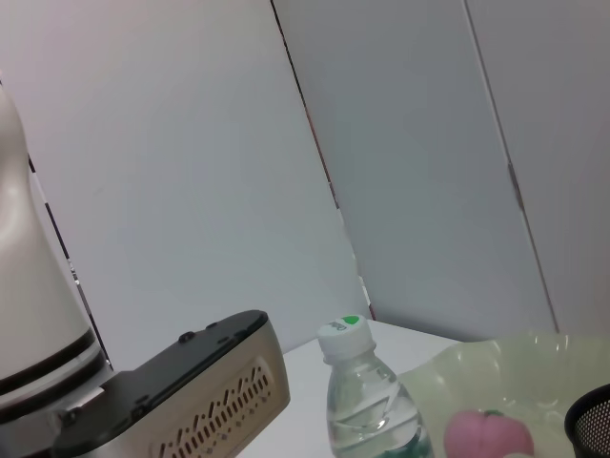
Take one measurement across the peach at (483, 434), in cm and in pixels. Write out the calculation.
Real span: about 6.3 cm
Opposite edges: (444, 434), (530, 434)
Apparent span = 530 - 444 = 86 px
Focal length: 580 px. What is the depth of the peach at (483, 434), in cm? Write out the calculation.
Depth = focal length * real span / apparent span = 580 * 6.3 / 86 = 42.5 cm
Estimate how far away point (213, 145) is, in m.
0.860
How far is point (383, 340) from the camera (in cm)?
83.3
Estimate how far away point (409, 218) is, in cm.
75.9
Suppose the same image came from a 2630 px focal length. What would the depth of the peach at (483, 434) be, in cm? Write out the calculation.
Depth = focal length * real span / apparent span = 2630 * 6.3 / 86 = 192.7 cm
